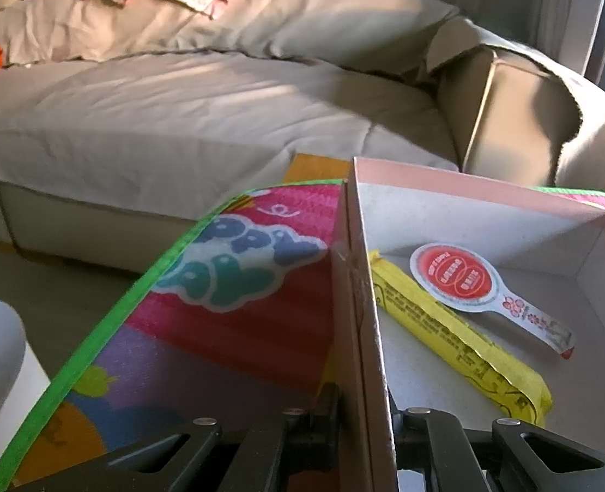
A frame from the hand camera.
distance camera to the surface at column 397, row 355 (cm): 18.8
distance camera to the surface at column 98, row 232 (cm): 79.7
deeper of the surface at column 588, row 262 and the surface at column 274, row 108: surface at column 274, row 108
Euclidean the surface at column 102, row 307–the surface at column 98, row 232 (cm): 16.1
the surface at column 153, row 94 camera distance (cm): 75.0
the surface at column 102, row 307 depth (cm): 80.7
the surface at column 144, row 237 z-depth (cm): 78.0
